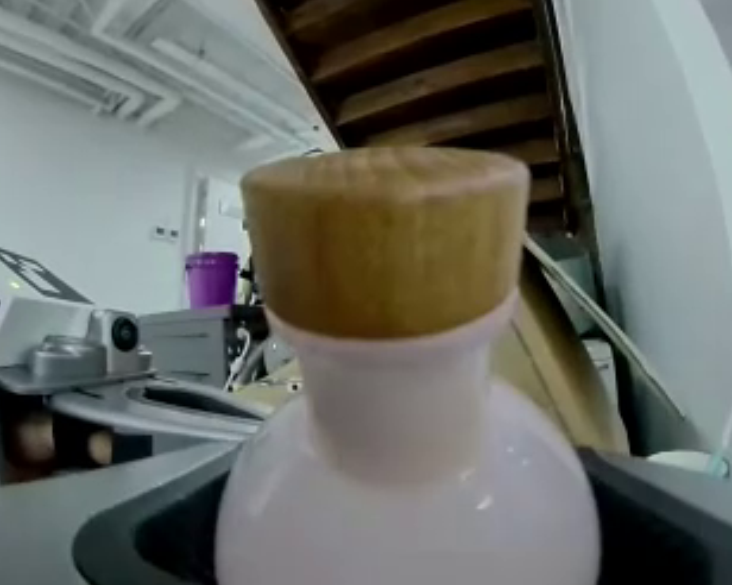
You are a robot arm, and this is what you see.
Q1. Depth to the bottle at (409, 552), please. Measure in centimeters. Answer in a sentence.
A1. Measured from the camera, the bottle at (409, 552) is 6.1 cm away.

